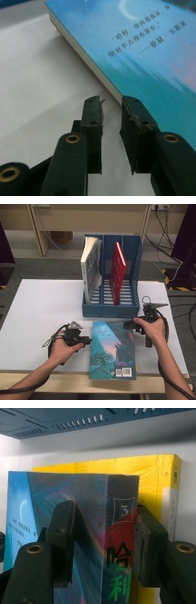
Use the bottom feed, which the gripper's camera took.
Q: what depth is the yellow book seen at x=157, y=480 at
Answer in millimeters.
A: Its depth is about 124 millimeters.
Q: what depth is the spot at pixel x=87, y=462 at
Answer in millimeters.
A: Its depth is about 156 millimeters.
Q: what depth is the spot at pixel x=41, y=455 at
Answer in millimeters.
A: Its depth is about 226 millimeters.
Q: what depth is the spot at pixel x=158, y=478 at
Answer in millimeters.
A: Its depth is about 124 millimeters.
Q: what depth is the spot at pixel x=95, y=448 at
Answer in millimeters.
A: Its depth is about 177 millimeters.
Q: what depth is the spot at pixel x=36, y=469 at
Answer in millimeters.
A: Its depth is about 207 millimeters.
